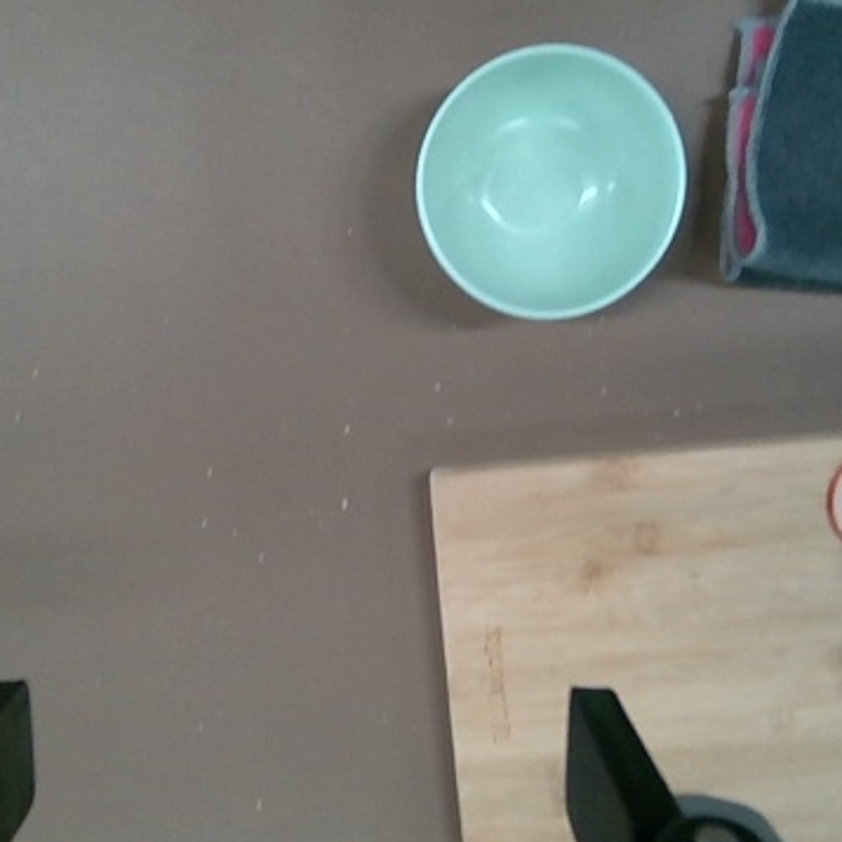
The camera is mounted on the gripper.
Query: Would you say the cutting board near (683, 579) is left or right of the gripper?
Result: Right, judging by the image.
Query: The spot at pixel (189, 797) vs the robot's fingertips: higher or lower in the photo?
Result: In the photo, the spot at pixel (189, 797) appears lower than the robot's fingertips.
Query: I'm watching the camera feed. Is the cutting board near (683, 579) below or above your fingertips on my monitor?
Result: In the 2D image, the cutting board near (683, 579) is above the fingertips.
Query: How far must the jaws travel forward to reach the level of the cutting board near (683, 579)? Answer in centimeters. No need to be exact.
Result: 30 centimeters ahead.
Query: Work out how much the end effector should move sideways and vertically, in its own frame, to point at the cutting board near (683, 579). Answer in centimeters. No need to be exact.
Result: You'd move 18 centimeters to the right and 8 centimeters down.
